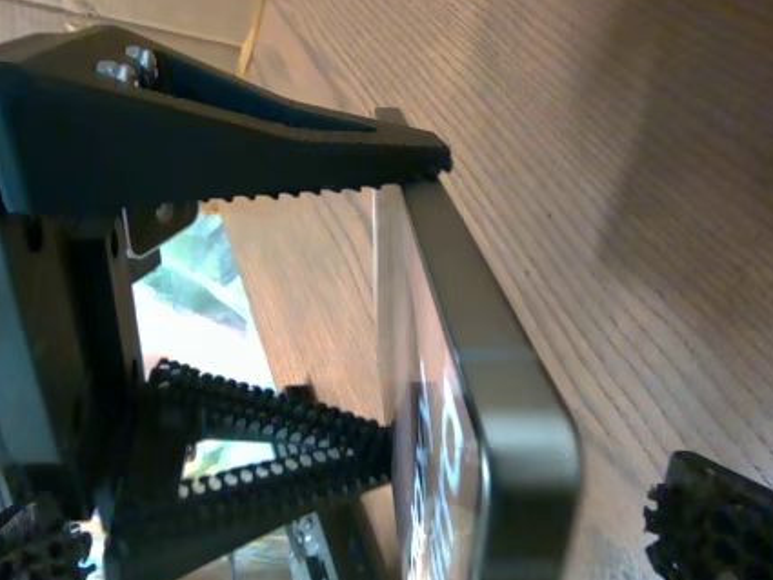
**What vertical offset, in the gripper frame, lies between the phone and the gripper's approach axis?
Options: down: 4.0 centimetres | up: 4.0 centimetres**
up: 4.0 centimetres

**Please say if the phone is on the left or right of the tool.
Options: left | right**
right

